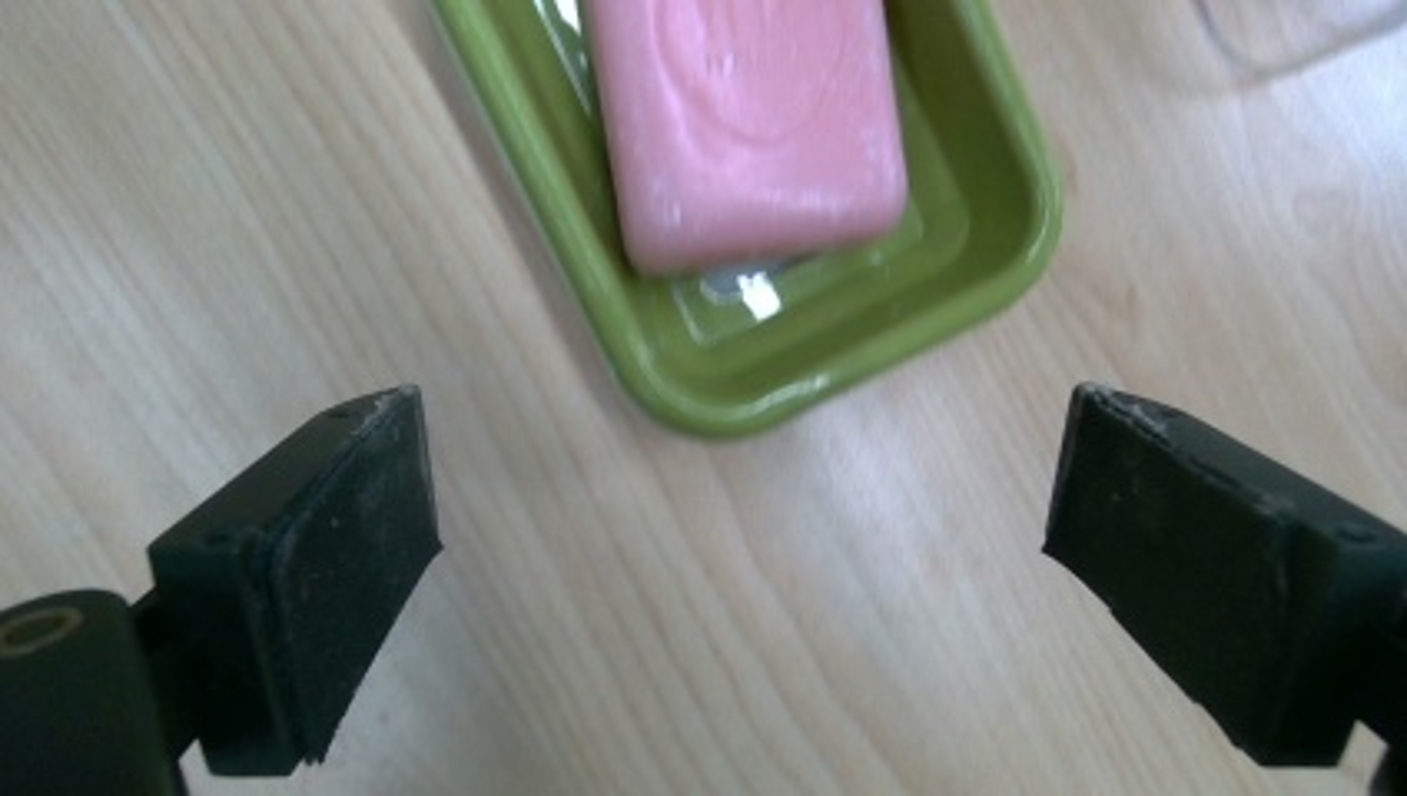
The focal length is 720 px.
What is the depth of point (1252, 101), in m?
0.179
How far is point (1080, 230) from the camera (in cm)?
17.5
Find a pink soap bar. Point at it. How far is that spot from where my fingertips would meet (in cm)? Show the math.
Where the fingertips would meet: at (759, 439), depth: about 11.2 cm
Pink soap bar: at (744, 84), depth: about 12.2 cm
Ahead = object depth - fingertip depth = 12.2 - 11.2 = 1.0 cm
Right of the fingertips: about -0.2 cm
Down from the fingertips: about -6.0 cm
Total distance = sqrt(ahead^2 + right^2 + down^2) = sqrt(1.0^2 + (-0.2)^2 + (-6.0)^2) = 6.1 cm
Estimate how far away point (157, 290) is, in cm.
15.0
